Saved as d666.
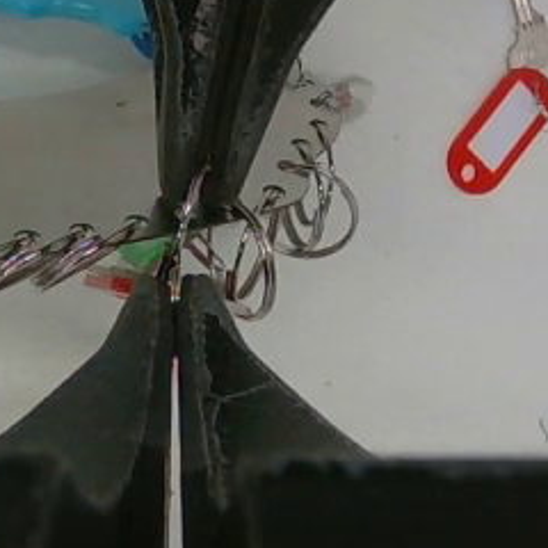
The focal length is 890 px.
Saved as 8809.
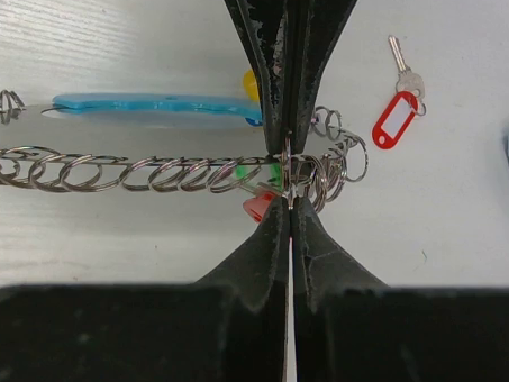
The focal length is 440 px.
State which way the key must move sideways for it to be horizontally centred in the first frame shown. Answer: Left
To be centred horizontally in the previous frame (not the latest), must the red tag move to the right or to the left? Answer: Left
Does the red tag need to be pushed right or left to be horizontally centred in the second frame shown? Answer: Left
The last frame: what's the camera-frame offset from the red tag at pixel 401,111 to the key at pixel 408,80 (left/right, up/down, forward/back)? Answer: Right 0.2 inches; up 0.9 inches; forward 0.1 inches
